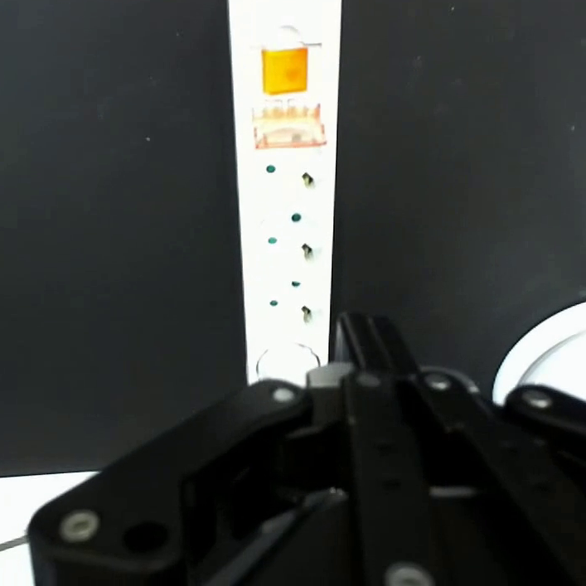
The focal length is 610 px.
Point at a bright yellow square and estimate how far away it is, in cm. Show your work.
Position in the image: (283, 62)
Opposite edges: (263, 72), (307, 70)
Size in the image = sqrt((307 - 263)**2 + (72 - 70)**2) = 44 px
Real size ~ 2.0 cm
Distance from the camera = focal length * real size / size in the image = 610 * 2.0 / 44 = 27.7 cm
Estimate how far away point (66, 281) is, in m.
0.374
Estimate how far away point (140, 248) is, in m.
0.364
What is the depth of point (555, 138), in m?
0.340
